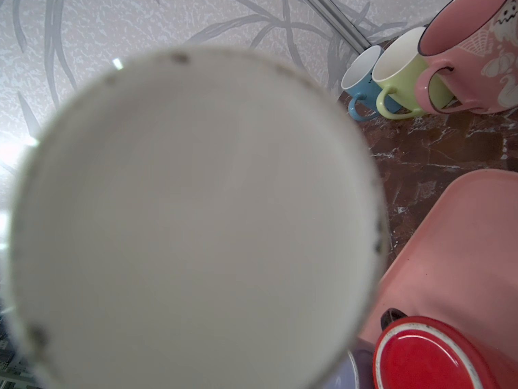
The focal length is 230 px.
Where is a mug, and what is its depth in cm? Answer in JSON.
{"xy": [488, 46], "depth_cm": 23.4}
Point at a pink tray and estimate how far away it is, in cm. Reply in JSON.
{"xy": [488, 268], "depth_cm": 22.8}
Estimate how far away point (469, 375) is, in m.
0.15
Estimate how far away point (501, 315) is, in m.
0.21
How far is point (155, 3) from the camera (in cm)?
59.1
